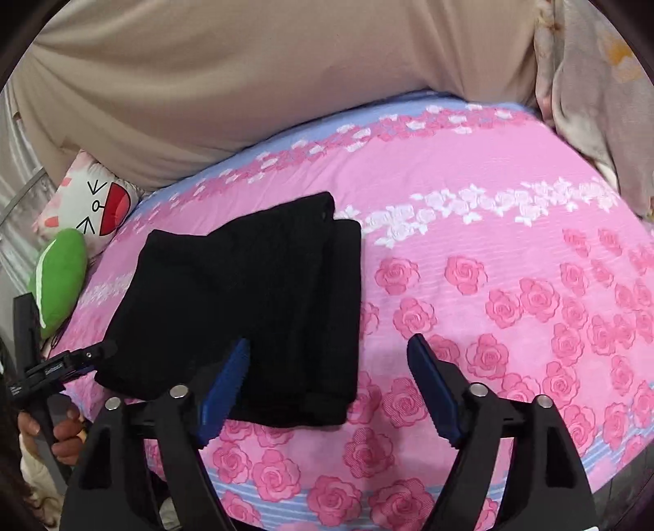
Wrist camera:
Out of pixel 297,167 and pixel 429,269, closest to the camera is pixel 429,269.
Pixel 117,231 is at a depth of 0.668m.
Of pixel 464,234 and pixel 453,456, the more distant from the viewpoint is pixel 464,234.
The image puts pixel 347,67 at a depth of 0.368m.
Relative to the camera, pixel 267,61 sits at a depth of 0.341m.
